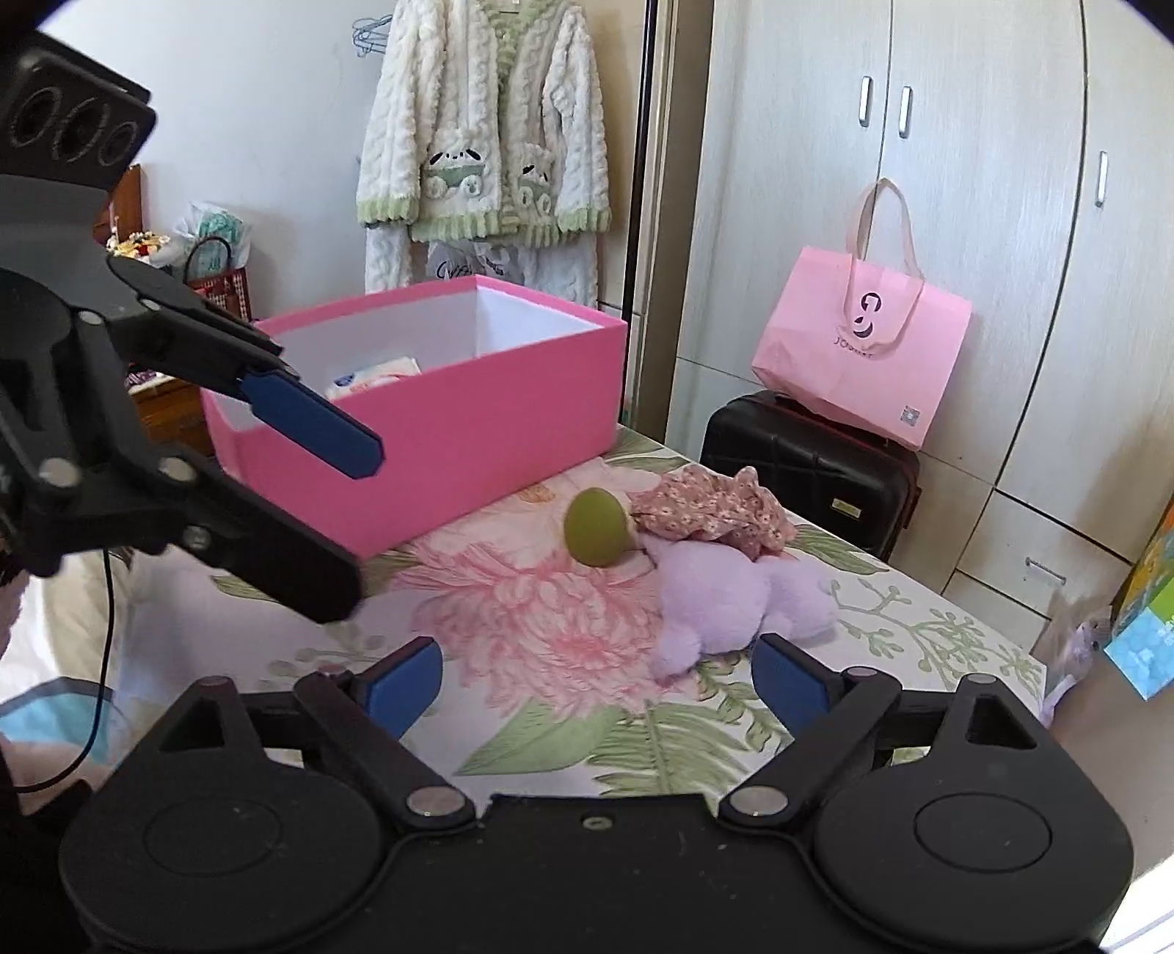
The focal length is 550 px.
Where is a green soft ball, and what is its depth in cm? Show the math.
Pixel: (599, 527)
Edge pixels: (586, 488), (605, 567)
Span in the image = sqrt((605 - 586)^2 + (567 - 488)^2) = 81 px
Physical span ≈ 4.9 cm
Depth = focal length * physical span / span in the image = 550 * 4.9 / 81 = 33.3 cm
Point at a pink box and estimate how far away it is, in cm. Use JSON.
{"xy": [456, 426], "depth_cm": 32.1}
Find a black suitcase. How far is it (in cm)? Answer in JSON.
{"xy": [808, 463], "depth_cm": 79.7}
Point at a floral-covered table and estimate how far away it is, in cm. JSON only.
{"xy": [514, 624], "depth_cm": 29.1}
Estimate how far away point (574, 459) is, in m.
0.422
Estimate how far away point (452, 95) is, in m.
0.806
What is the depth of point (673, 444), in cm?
123.4
